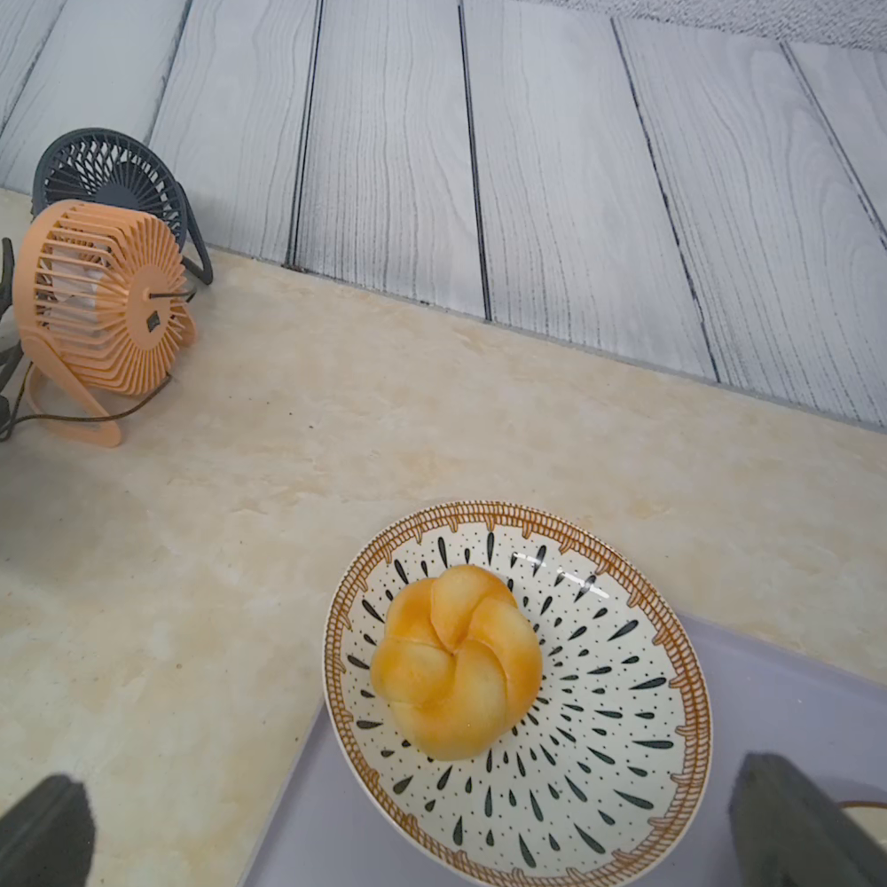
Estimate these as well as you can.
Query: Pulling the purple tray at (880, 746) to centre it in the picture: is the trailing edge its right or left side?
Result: Right.
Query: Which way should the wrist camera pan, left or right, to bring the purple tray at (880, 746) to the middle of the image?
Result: Right.
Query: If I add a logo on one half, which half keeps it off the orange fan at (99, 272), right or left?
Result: Right.
